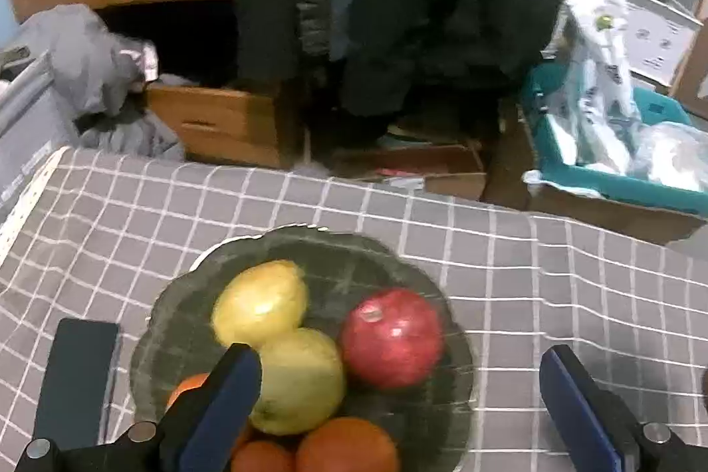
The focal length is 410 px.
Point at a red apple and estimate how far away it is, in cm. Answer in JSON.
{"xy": [391, 342], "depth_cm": 25.1}
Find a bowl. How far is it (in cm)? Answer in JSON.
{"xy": [347, 266], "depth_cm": 32.6}
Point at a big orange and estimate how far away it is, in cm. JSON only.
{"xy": [347, 462], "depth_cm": 21.0}
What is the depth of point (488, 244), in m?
0.368
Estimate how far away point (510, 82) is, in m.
0.594
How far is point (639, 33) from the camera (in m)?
0.610
